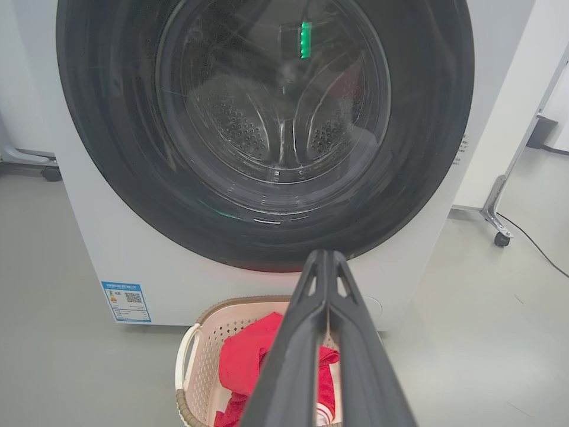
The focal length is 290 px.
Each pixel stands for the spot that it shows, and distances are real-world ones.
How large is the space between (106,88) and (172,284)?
307 millimetres

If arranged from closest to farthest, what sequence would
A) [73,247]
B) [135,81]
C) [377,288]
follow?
[135,81] → [377,288] → [73,247]

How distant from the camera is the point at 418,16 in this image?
0.28 metres

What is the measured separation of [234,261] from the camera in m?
0.44

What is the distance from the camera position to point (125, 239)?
46.7 centimetres

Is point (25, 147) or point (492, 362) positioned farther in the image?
point (25, 147)

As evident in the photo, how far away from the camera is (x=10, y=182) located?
3.375 feet

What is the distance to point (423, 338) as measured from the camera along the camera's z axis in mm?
602

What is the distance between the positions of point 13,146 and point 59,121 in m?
0.85

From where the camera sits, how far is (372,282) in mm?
502

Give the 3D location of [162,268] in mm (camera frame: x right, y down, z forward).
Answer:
(-196, 92, 493)

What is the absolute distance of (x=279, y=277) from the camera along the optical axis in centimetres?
49.5

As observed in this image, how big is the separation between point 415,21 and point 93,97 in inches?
13.82

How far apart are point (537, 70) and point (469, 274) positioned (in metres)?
0.67

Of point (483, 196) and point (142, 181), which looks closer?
point (142, 181)

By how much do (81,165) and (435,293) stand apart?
31.58 inches

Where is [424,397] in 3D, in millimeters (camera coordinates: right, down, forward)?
(258, 343, 484)

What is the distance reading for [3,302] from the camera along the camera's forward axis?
0.61m

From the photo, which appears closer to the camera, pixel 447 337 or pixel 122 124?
pixel 122 124

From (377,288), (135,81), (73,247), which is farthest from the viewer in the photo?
(73,247)

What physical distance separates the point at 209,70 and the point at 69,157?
0.703 ft

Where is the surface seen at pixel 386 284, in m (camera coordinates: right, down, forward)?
(0.188, 0.132, 0.506)

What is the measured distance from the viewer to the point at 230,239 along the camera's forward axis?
422 millimetres
